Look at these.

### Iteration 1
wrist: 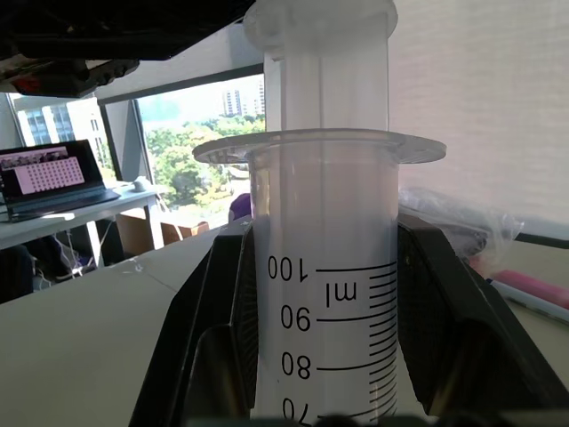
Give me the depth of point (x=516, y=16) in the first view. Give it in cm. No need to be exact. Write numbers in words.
fifty-eight centimetres

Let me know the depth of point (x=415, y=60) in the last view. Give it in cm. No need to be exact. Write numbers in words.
seventy-one centimetres


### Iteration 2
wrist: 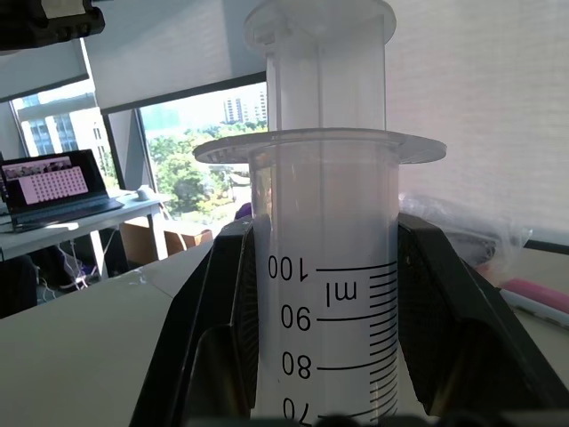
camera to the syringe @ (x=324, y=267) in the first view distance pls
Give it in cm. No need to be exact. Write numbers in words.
eight centimetres

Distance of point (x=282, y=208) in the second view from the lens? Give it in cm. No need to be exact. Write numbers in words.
eight centimetres

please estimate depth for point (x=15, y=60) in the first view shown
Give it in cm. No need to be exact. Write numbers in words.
ten centimetres

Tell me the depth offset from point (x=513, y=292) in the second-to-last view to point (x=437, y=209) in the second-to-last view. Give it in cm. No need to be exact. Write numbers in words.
ten centimetres

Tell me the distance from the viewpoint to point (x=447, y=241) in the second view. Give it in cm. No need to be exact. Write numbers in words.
eight centimetres

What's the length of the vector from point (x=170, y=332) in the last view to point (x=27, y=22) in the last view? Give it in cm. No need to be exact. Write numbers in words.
twelve centimetres

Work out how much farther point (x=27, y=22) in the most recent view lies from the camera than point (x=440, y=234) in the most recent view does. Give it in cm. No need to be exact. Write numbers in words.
four centimetres

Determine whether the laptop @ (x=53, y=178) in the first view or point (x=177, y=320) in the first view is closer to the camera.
point (x=177, y=320) in the first view

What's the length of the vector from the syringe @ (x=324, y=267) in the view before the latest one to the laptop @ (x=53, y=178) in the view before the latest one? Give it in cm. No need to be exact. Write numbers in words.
one hundred fifty-three centimetres

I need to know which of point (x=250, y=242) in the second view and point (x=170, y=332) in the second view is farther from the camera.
point (x=250, y=242) in the second view

